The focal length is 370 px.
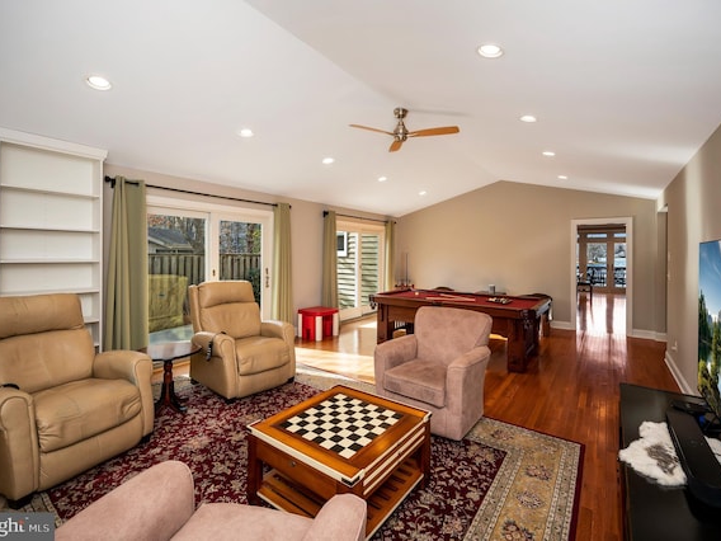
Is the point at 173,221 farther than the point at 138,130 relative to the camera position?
Yes

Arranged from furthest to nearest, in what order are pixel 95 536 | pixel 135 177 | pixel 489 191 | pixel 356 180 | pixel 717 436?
pixel 489 191 > pixel 356 180 > pixel 135 177 > pixel 717 436 > pixel 95 536

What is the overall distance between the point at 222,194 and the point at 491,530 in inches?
184

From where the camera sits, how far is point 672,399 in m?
2.20

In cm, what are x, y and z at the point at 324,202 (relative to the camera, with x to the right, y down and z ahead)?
(-64, -122, 666)

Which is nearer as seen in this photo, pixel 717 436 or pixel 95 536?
pixel 95 536

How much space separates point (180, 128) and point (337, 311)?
3603 millimetres

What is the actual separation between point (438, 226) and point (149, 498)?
24.9ft

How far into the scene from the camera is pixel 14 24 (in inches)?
84.7

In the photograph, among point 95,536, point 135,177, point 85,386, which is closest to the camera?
point 95,536

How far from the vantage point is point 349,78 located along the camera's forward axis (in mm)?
3043

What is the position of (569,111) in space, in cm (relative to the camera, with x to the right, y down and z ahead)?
(153, -117, 266)

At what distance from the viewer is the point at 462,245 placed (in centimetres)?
782

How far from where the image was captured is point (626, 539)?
1.35 meters

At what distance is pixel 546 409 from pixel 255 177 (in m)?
4.29

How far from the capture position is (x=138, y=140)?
359 cm

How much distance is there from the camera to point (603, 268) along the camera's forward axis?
12.6 meters

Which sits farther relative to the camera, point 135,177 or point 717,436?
point 135,177

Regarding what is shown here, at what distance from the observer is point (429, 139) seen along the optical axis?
4.63 meters

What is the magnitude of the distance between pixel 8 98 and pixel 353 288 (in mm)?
5773

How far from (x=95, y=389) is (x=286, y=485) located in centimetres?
138

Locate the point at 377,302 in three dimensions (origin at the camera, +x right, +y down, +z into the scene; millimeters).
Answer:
(257, 469, 5385)

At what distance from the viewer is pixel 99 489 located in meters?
2.16
